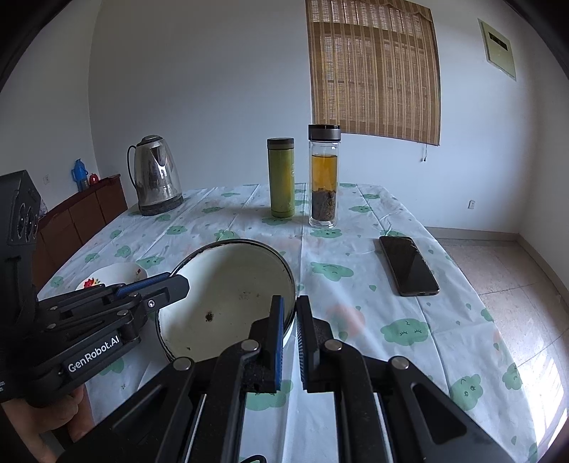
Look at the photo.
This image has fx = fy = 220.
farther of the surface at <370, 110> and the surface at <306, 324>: The surface at <370, 110>.
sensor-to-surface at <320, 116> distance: 5.1 ft.
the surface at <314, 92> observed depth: 4.7 ft.
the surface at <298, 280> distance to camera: 1.1 ft.
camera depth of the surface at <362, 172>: 5.6 ft.
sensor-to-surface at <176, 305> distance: 0.5 ft.
